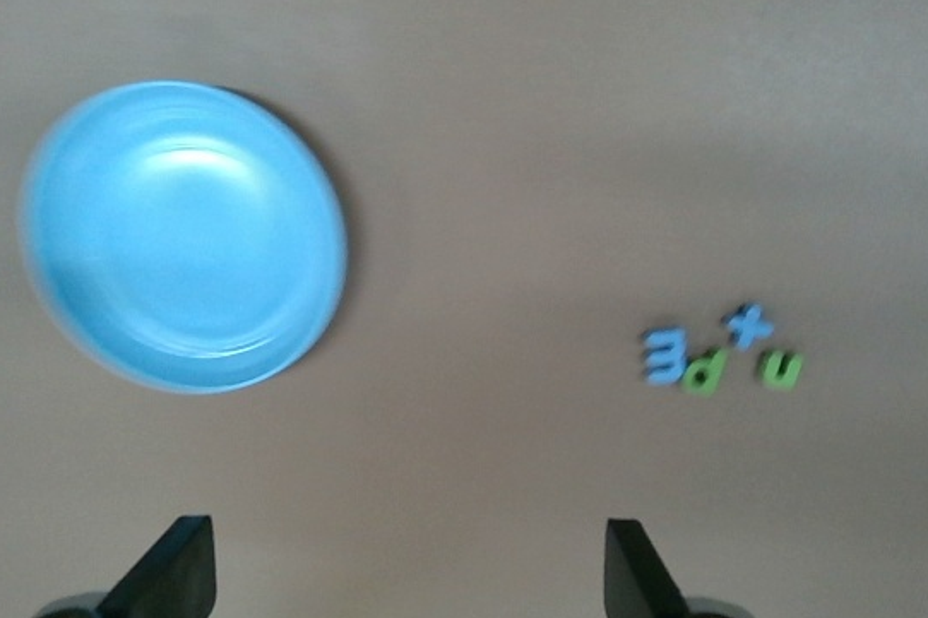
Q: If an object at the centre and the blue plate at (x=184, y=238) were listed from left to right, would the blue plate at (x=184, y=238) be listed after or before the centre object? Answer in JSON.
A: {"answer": "before"}
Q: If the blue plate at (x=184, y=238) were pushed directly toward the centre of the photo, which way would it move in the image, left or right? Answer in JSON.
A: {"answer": "right"}
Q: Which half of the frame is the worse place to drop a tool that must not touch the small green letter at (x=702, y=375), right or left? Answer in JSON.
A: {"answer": "right"}
